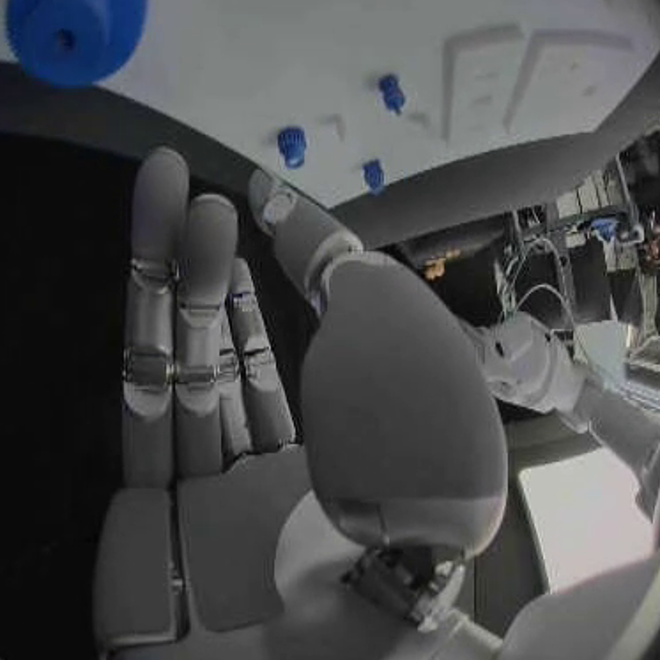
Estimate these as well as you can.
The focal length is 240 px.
In this photo, of pixel <476, 160> and pixel <312, 71>, the more distant one is pixel <476, 160>.
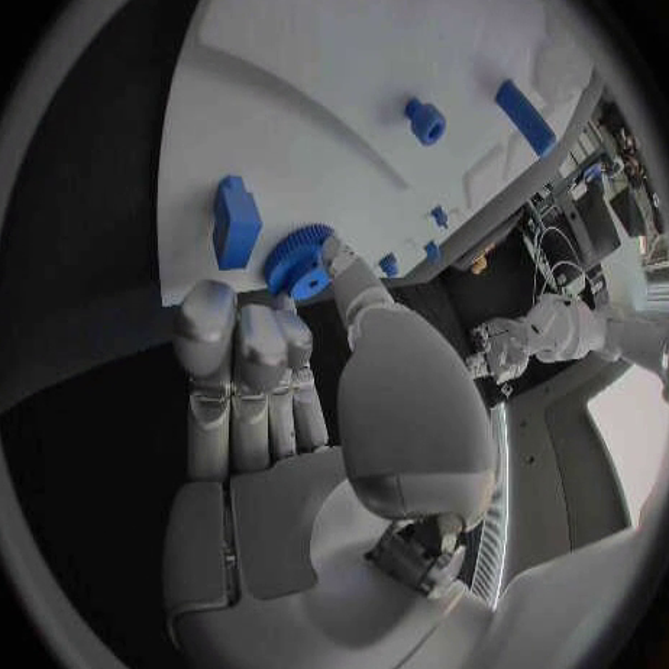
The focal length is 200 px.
In this photo, of the gear at <299, 258> and pixel <251, 155>, the more distant one is the gear at <299, 258>.
